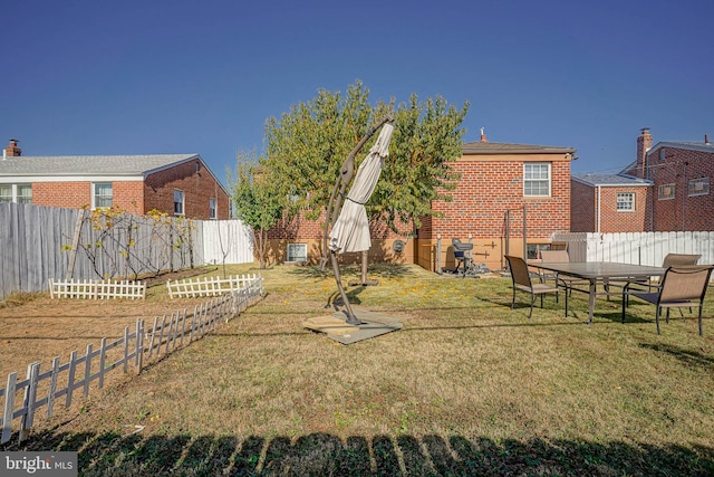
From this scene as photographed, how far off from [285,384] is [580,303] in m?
7.39

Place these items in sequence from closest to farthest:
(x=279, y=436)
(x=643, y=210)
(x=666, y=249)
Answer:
(x=279, y=436) < (x=666, y=249) < (x=643, y=210)

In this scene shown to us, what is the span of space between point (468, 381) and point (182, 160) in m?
21.3

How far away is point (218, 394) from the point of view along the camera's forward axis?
3.65 m

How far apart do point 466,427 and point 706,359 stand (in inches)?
149

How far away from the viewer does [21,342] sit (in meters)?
5.39

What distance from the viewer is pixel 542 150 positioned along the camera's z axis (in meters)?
14.3

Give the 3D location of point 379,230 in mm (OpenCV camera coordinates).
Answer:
(1163, -397, 18312)

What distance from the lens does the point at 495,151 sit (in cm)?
1437

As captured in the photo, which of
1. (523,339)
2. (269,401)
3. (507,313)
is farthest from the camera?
(507,313)

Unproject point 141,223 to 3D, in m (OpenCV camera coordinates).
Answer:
(-8.03, -0.54, 13.38)

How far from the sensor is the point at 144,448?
274cm

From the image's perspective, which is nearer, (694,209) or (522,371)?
(522,371)

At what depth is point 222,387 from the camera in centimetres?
384

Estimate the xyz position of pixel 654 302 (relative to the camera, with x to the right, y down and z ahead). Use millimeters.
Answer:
(4778, 1022, 5785)

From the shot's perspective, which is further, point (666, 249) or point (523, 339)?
point (666, 249)

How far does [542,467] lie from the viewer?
249 centimetres

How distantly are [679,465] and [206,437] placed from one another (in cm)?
348

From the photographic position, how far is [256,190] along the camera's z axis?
53.8 feet

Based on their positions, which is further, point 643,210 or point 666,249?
point 643,210

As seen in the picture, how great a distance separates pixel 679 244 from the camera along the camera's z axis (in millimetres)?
11859

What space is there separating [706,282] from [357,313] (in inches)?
222

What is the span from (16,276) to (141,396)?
763 cm
